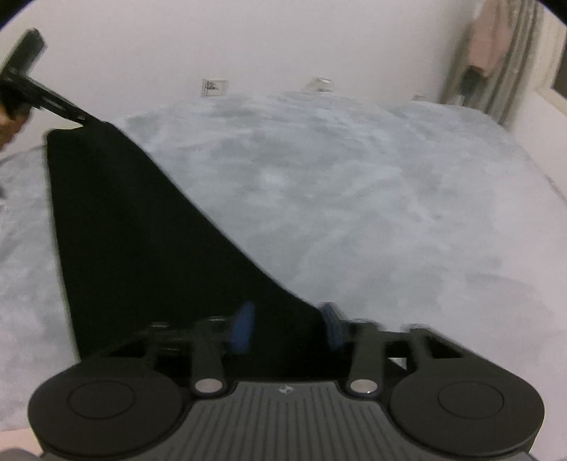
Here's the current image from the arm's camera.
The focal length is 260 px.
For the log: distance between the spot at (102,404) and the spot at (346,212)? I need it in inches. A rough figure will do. about 8 in
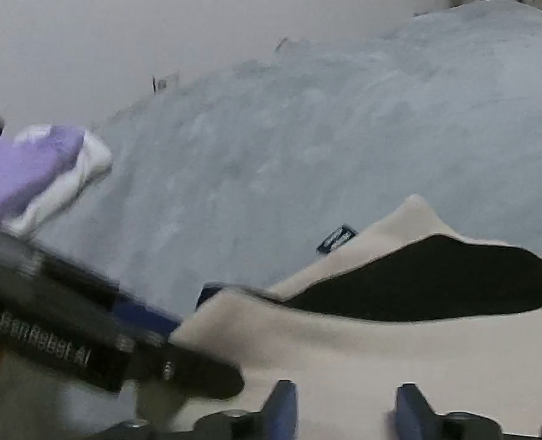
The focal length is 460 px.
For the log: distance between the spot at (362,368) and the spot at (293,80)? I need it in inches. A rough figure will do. about 21 in
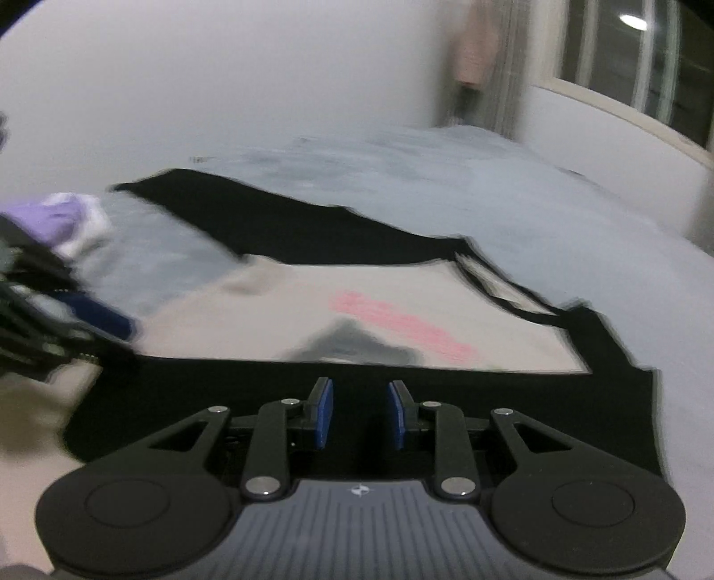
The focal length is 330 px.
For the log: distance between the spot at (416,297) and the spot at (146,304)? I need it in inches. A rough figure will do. about 9 in
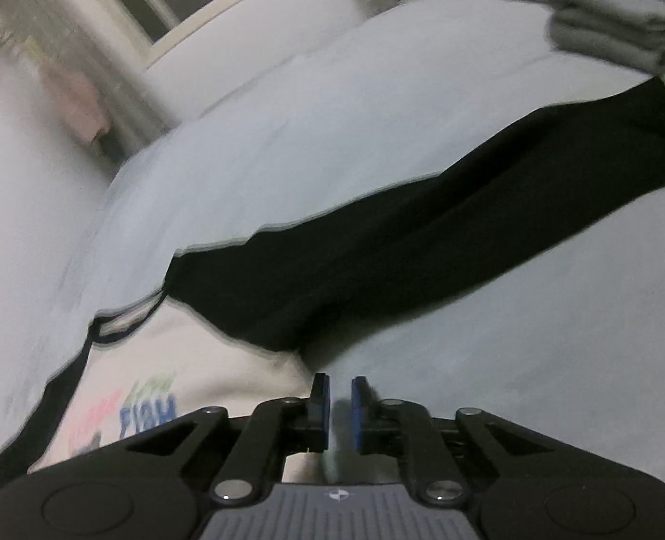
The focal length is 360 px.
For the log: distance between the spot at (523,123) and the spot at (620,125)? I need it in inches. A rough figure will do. about 3 in
